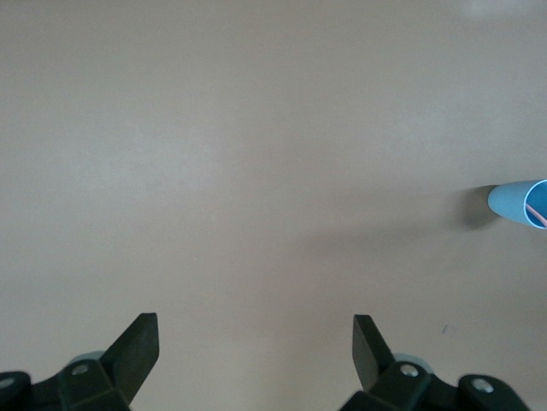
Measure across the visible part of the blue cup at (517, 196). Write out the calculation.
Actual span: about 7.0 cm
Opposite edges: (517, 181), (517, 222)
Span in the image = 222 - 181 = 41 px
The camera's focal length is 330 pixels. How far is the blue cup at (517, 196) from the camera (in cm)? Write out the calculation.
Distance from the camera = focal length * actual span / span in the image = 330 * 7.0 / 41 = 56.3 cm
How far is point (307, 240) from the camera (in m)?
0.615
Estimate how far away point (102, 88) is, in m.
0.576
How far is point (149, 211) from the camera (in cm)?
60.2
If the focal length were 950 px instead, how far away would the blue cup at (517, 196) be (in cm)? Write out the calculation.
Distance from the camera = focal length * actual span / span in the image = 950 * 7.0 / 41 = 162.2 cm
